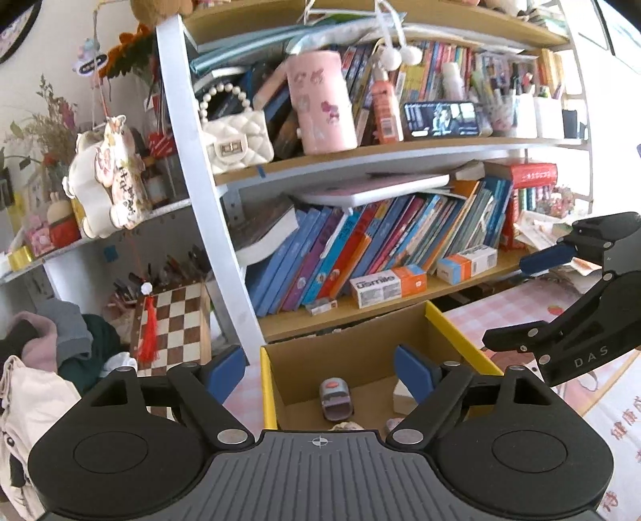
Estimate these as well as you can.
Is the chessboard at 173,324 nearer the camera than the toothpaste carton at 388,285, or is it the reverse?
the chessboard
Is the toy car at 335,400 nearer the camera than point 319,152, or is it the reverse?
the toy car at 335,400
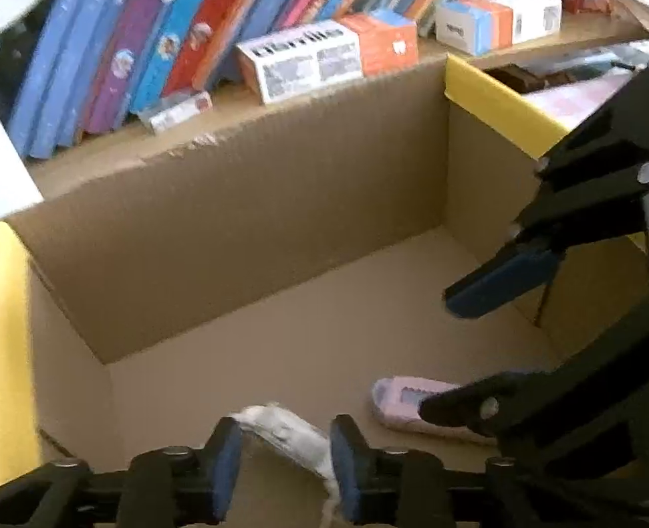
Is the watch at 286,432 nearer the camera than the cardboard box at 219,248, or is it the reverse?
the watch
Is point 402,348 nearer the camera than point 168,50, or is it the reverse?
point 402,348
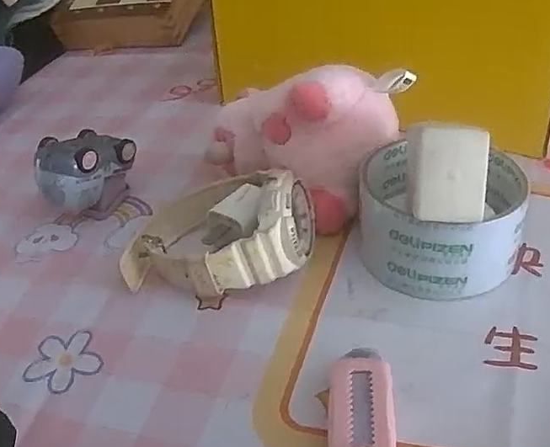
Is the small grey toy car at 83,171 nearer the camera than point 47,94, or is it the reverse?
the small grey toy car at 83,171
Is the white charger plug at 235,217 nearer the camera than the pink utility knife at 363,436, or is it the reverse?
the pink utility knife
